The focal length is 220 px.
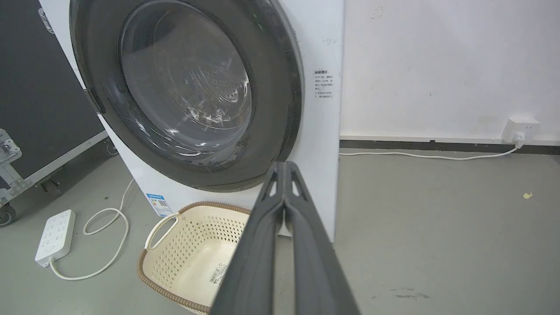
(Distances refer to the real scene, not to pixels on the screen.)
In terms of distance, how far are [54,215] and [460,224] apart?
149.1 cm

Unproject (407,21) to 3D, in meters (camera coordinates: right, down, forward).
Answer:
(0.441, -0.458, 0.709)

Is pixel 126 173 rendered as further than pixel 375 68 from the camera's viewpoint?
Yes

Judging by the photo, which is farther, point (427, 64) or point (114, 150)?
point (114, 150)

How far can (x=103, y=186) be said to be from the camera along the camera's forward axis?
1.034 m

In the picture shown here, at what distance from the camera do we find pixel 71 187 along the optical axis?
41.81 inches

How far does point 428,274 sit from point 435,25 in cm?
77.4

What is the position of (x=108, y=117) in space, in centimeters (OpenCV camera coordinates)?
(-40.4, -9.2, 50.2)

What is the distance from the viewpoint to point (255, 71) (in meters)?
0.346

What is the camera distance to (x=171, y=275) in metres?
0.569

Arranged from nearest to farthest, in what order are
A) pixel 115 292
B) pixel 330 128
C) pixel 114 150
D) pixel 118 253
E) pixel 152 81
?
pixel 330 128 → pixel 152 81 → pixel 115 292 → pixel 118 253 → pixel 114 150

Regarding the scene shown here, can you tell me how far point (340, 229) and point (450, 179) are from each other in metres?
0.482

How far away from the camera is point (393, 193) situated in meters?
0.764

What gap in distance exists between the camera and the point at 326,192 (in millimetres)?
496

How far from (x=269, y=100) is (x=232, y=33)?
4.56 inches

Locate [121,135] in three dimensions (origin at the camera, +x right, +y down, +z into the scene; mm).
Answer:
(-385, -50, 522)

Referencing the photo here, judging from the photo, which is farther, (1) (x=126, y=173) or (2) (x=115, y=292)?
(1) (x=126, y=173)

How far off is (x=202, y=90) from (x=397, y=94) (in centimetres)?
74.8

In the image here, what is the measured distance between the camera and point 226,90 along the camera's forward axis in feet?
1.500

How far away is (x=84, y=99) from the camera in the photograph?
103.8 cm

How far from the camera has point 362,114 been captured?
3.041ft

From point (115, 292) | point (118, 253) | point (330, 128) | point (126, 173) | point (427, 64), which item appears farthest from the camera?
point (126, 173)

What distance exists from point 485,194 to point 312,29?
821 mm
